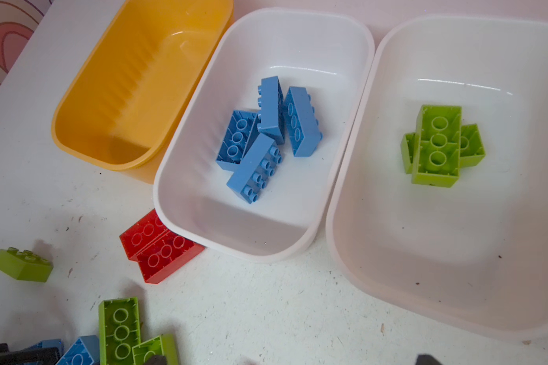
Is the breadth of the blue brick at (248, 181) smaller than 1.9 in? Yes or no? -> yes
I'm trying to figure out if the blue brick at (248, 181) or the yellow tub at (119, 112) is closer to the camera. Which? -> That's the blue brick.
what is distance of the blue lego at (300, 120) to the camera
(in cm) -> That's 27.0 cm.
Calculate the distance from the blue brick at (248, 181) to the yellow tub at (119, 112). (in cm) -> Approximately 24.3 cm.
